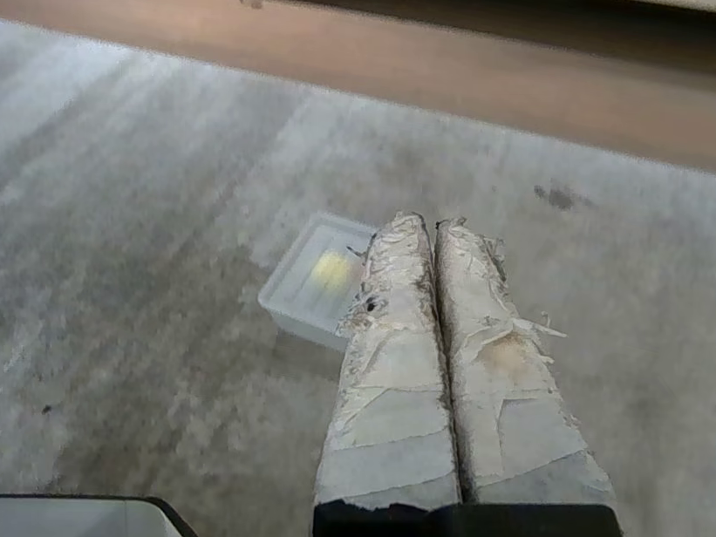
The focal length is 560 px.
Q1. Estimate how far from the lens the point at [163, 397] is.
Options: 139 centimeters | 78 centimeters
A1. 78 centimeters

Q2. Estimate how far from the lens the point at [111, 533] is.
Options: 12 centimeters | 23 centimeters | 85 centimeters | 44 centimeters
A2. 44 centimeters

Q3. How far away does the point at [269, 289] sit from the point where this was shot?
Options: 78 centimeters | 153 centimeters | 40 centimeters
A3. 78 centimeters

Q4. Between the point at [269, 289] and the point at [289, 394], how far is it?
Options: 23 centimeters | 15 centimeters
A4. 15 centimeters

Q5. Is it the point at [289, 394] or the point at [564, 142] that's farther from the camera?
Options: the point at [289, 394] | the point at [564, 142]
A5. the point at [564, 142]

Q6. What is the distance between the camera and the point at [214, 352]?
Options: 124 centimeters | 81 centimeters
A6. 81 centimeters

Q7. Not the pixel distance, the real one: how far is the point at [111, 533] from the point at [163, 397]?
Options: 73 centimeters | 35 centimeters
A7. 35 centimeters

